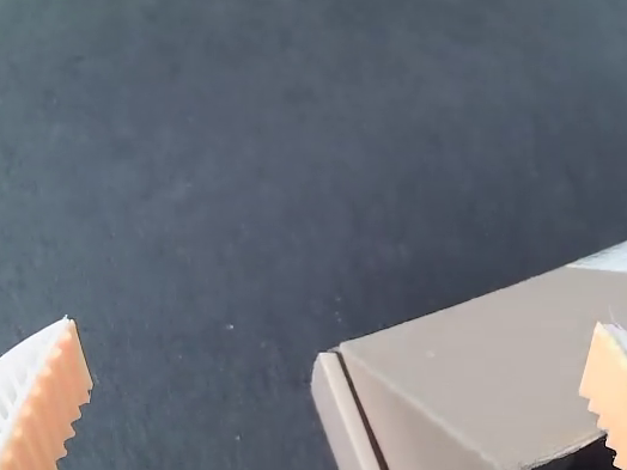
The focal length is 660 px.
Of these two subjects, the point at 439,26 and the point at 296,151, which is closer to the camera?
the point at 296,151

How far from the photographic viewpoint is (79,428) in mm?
288

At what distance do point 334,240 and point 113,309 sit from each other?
117 millimetres

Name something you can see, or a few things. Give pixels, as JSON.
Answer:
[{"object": "box", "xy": [467, 380]}]

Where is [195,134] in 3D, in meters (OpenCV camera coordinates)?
(-0.065, -0.055, 0.354)

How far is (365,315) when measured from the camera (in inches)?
12.58

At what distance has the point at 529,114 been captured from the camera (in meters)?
0.374

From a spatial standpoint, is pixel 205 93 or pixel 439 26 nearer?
pixel 205 93

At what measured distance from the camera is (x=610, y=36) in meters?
0.408

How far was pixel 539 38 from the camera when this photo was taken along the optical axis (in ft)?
1.311

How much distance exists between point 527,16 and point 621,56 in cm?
7.4

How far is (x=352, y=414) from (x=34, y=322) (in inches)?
7.05

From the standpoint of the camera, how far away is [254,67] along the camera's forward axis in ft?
1.229

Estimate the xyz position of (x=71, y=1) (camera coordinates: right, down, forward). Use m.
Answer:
(-0.166, -0.157, 0.392)

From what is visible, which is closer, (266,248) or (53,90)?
(266,248)

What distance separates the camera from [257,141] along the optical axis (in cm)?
35.5

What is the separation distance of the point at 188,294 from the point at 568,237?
206 mm

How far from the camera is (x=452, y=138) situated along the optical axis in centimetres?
36.3
